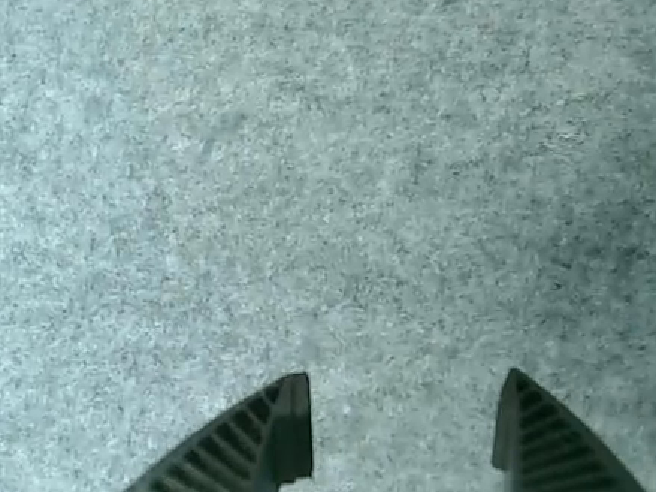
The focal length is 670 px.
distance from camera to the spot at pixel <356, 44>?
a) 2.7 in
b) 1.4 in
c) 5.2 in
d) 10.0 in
d)

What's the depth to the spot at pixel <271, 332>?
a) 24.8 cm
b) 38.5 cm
a)

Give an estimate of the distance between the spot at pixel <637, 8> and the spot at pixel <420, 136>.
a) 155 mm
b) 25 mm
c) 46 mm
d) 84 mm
d)

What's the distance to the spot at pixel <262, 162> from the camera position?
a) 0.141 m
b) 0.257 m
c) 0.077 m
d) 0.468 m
b)

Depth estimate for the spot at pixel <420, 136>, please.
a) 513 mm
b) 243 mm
b)

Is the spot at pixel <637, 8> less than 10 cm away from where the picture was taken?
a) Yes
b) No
b)

